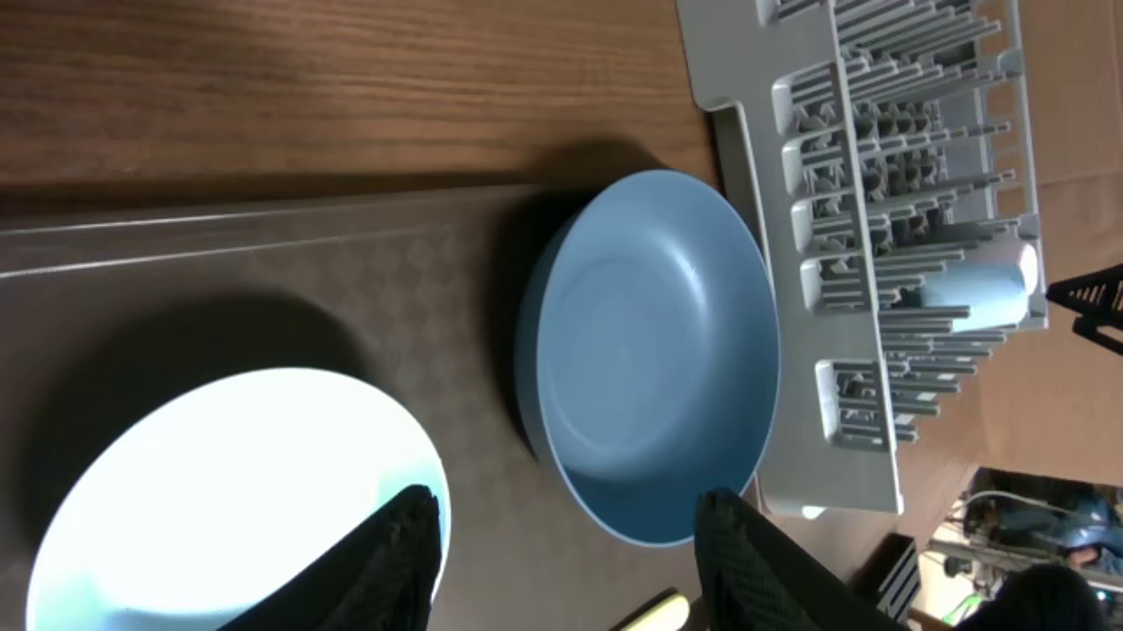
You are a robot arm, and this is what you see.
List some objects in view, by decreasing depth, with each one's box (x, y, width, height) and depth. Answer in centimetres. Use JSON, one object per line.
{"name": "light blue cup", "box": [919, 238, 120, 95], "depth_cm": 56.1}
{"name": "gray dish rack", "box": [677, 0, 371, 515], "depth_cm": 53.4}
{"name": "light blue cup", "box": [516, 170, 265, 377], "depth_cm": 36.5}
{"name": "white plate", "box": [26, 368, 425, 263], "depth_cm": 20.6}

